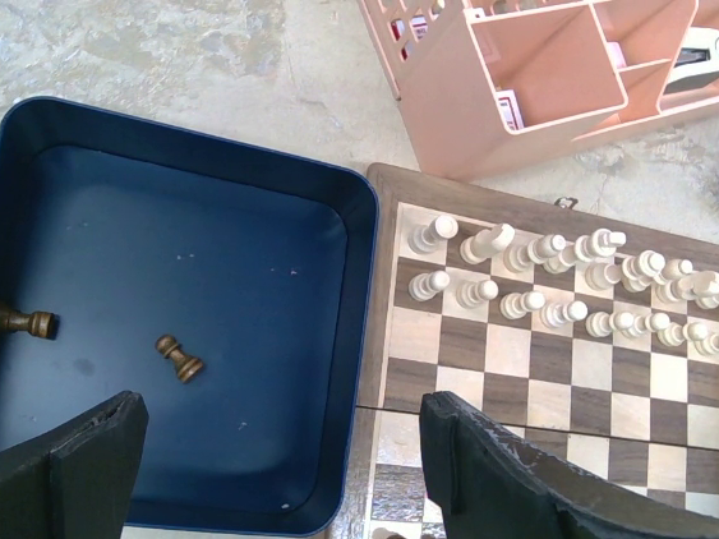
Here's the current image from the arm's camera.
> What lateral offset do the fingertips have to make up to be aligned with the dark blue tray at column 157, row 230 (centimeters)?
About 8.2cm left.
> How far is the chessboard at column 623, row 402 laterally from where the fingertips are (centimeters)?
Just about 20.2cm right.
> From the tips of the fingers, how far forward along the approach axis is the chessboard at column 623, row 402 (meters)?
Roughly 0.109m.
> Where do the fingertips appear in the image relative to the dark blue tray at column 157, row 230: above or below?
In the image, the fingertips are below the dark blue tray at column 157, row 230.
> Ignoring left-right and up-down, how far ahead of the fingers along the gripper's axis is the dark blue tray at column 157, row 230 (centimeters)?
15.9cm forward.
